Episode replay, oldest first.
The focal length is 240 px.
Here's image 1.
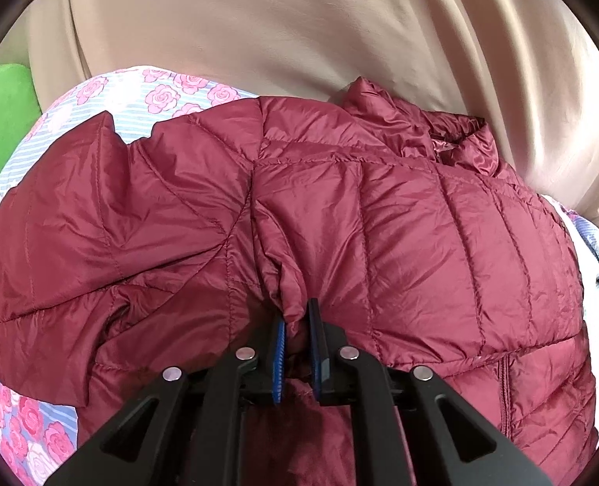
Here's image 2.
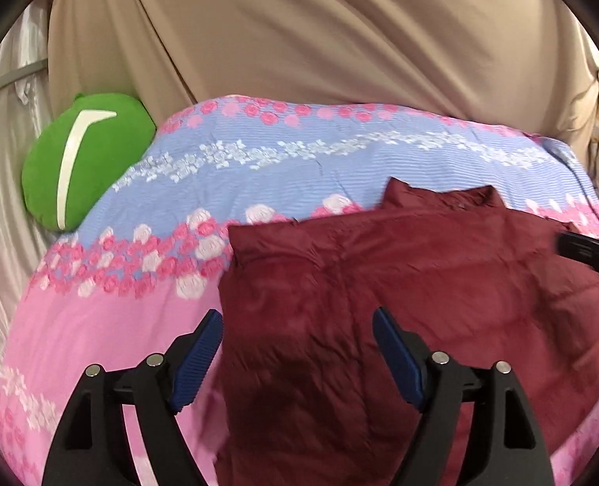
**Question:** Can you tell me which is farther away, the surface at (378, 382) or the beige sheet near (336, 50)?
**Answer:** The beige sheet near (336, 50).

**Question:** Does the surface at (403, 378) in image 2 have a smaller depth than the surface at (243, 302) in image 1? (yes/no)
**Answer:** Yes.

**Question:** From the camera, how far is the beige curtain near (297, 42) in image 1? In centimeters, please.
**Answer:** 16.8 centimeters.

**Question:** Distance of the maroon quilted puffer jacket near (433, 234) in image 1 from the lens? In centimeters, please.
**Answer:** 13.4 centimeters.

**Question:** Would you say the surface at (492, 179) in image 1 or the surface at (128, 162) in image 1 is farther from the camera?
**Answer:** The surface at (492, 179) in image 1.

